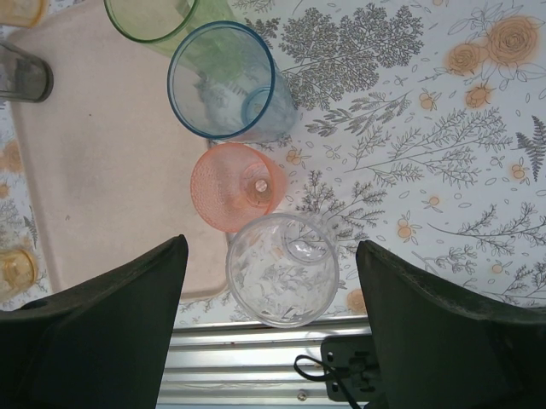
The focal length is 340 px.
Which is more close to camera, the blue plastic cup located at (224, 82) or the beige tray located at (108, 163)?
blue plastic cup
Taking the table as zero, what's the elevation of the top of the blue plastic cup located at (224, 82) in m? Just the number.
0.139
